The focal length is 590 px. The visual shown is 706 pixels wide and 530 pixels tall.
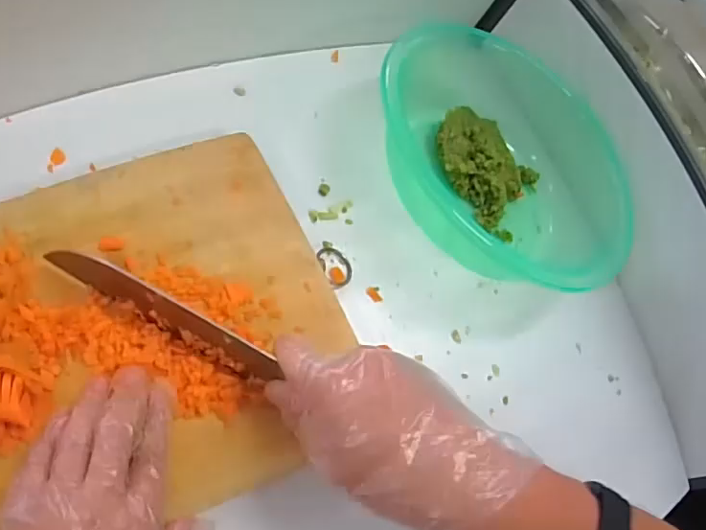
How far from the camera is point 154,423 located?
28.0cm

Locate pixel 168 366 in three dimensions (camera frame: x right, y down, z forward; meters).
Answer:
(-0.100, 0.055, 0.305)

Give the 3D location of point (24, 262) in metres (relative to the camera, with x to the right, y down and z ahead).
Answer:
(-0.190, -0.007, 0.308)

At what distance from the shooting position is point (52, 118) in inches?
14.64

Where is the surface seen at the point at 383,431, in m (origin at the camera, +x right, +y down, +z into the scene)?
(0.016, 0.076, 0.268)

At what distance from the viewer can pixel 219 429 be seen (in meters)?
0.312

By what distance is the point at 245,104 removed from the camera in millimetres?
438

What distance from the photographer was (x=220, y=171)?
1.251ft

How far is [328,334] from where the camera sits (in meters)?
0.368

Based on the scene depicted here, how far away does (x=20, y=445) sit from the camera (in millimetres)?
263

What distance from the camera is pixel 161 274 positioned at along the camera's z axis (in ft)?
1.102

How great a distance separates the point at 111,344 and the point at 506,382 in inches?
11.31

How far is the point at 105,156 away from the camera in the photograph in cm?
37.8

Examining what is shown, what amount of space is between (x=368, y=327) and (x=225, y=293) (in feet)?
0.350
